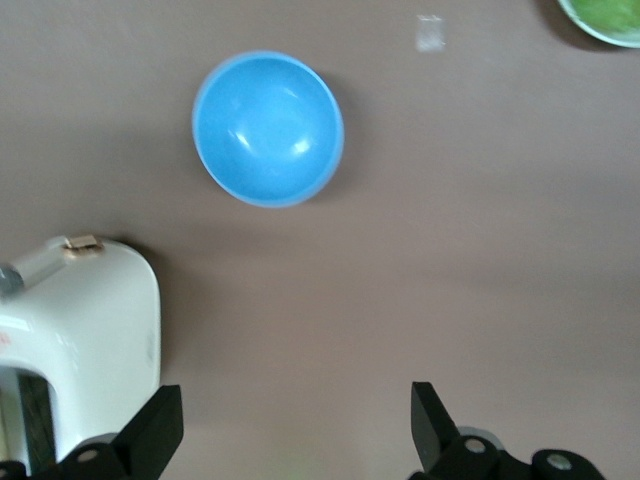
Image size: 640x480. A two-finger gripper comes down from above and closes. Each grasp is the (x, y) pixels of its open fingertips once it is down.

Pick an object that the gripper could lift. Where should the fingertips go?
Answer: [[277, 142], [322, 201]]

